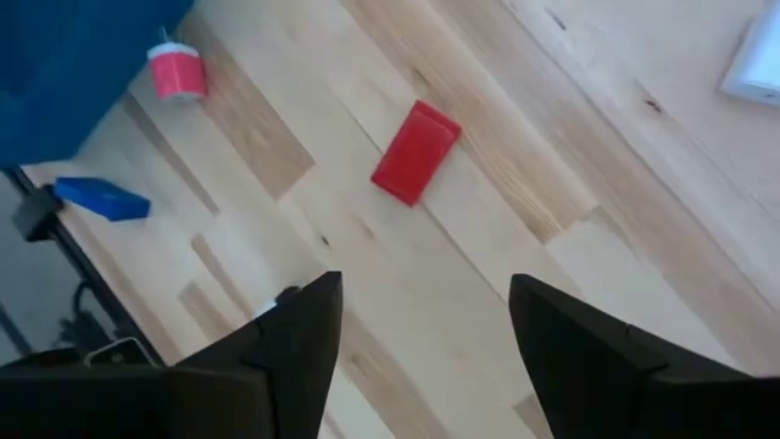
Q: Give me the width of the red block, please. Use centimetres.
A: 3.5
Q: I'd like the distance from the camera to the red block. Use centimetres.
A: 26.0
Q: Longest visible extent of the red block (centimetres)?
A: 6.1
